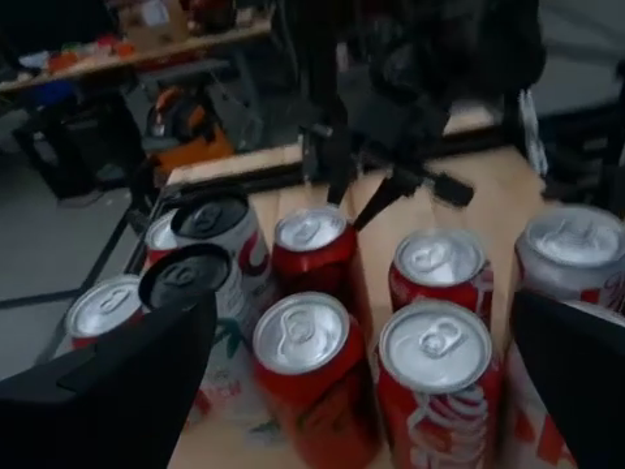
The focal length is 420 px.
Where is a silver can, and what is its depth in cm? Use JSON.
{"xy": [574, 241], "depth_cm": 24.0}
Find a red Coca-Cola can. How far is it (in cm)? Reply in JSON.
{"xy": [438, 377], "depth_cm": 19.2}
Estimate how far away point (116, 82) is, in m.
3.101
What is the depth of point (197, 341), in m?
0.095
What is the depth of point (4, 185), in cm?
334.7
